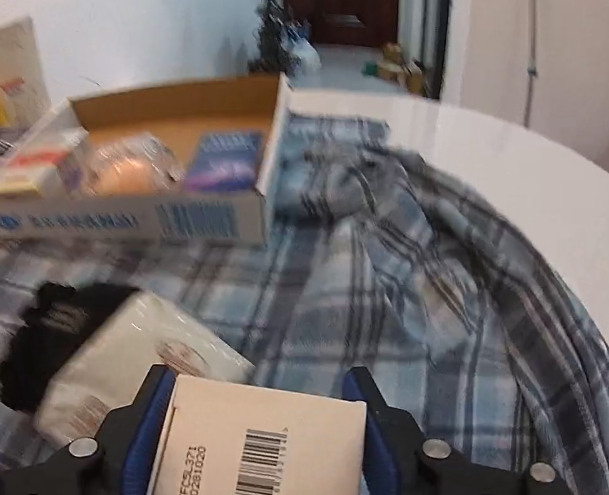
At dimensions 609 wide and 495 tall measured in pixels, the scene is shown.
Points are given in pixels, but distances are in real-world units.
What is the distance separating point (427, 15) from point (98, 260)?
297.8cm

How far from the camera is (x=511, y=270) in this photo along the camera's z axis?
0.620ft

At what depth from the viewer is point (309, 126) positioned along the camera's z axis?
1.215ft

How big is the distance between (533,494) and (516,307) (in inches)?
5.69

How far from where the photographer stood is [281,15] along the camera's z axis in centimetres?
210.8

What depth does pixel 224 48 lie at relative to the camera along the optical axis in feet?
7.297

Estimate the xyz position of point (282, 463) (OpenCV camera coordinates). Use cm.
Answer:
(-0.4, 5.1, 8.2)

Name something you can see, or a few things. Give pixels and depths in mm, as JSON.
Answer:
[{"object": "cardboard tray", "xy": [132, 223], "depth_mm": 225}, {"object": "barcoded white box", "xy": [257, 489], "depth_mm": 77}]

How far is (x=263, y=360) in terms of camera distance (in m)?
0.158

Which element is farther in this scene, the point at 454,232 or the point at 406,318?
the point at 454,232

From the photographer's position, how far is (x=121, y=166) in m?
0.231

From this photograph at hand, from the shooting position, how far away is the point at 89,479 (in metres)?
0.058

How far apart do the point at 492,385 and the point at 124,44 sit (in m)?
1.556

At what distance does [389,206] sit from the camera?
0.230 m

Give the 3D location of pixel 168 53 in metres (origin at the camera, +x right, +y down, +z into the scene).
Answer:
(-0.604, -0.922, 1.557)

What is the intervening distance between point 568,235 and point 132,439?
1.076ft

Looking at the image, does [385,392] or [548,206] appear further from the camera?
[548,206]

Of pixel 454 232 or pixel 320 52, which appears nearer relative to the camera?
pixel 454 232
